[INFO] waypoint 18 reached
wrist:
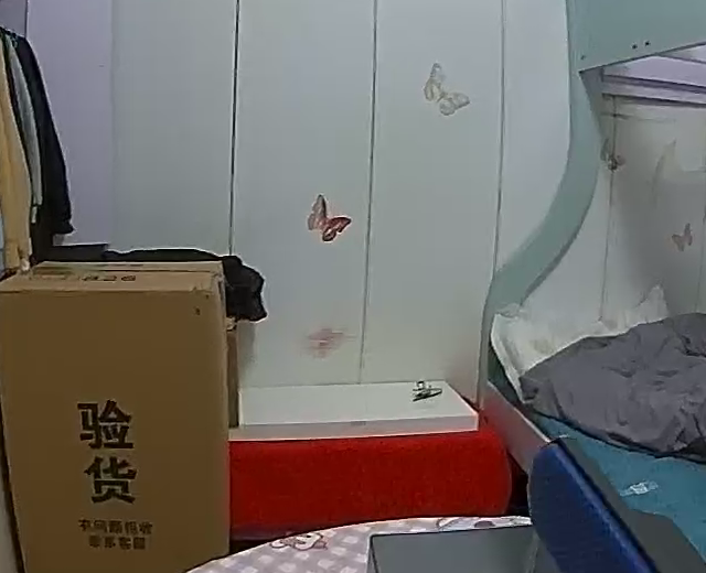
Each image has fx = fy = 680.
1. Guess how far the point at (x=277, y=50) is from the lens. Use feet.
~6.0 feet
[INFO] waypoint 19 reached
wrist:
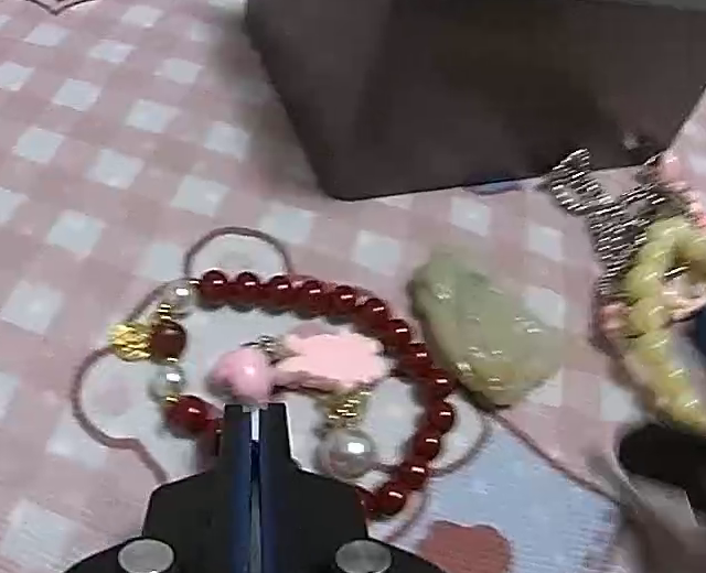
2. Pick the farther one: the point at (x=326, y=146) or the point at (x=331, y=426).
the point at (x=326, y=146)
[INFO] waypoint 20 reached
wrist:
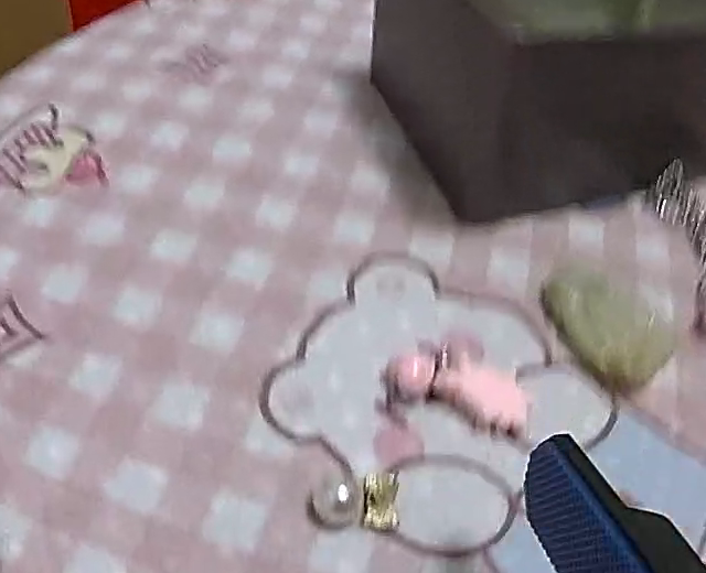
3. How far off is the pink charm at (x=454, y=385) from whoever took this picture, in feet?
~0.5 feet
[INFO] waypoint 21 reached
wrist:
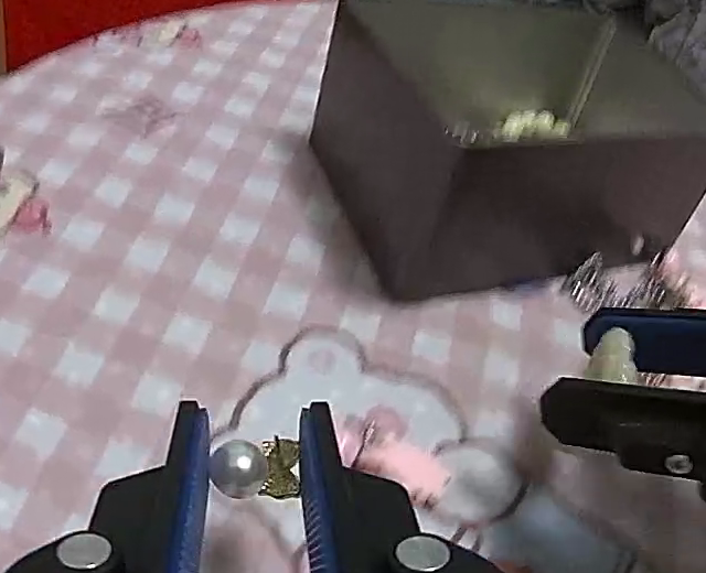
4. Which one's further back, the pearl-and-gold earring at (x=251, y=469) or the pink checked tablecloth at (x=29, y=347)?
the pink checked tablecloth
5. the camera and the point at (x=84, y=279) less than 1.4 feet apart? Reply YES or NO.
YES
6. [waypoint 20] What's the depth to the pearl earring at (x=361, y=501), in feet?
~0.5 feet
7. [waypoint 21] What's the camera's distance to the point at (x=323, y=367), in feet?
~0.7 feet
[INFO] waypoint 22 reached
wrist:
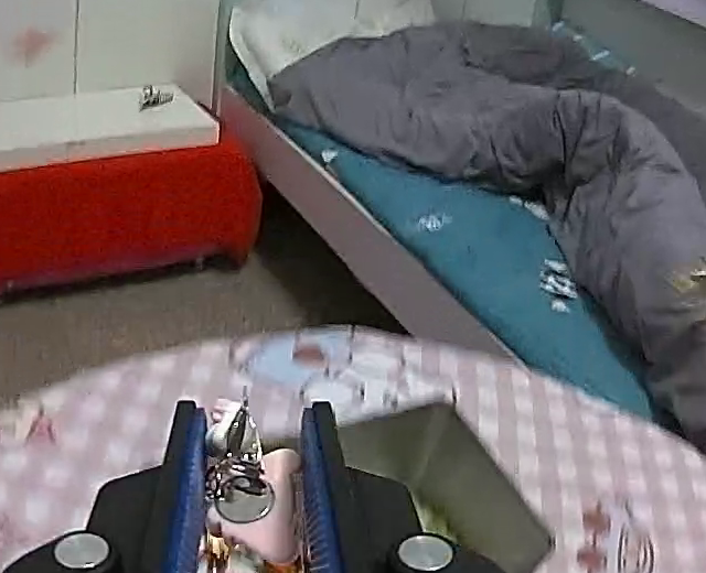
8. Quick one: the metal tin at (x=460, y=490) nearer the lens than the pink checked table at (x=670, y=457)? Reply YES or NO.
YES
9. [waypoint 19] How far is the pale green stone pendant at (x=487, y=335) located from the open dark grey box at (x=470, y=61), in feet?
~0.2 feet
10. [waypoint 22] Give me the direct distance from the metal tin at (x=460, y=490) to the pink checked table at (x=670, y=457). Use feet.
~0.6 feet
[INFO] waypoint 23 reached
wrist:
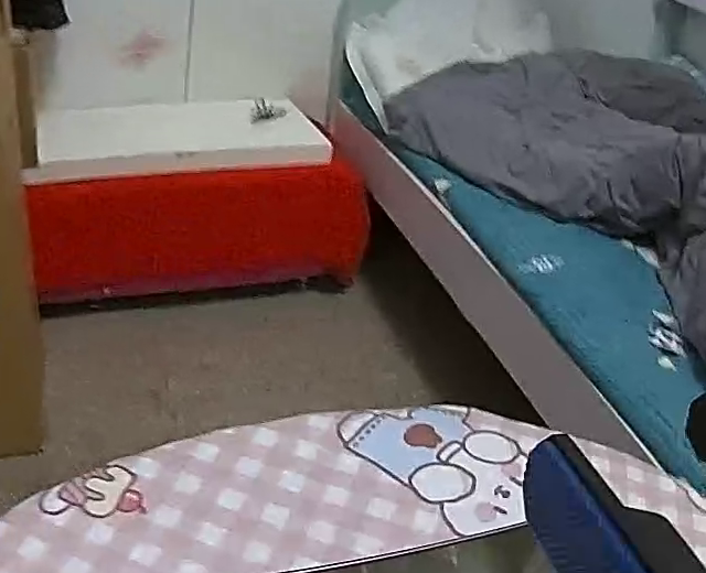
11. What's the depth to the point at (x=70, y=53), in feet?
~4.7 feet
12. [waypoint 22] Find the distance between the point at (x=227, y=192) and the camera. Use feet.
~5.0 feet
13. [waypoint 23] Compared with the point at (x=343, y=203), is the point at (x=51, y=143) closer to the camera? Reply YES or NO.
YES
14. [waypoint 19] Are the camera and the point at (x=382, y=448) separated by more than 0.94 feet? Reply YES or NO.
NO
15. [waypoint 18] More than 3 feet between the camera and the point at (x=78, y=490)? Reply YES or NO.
YES
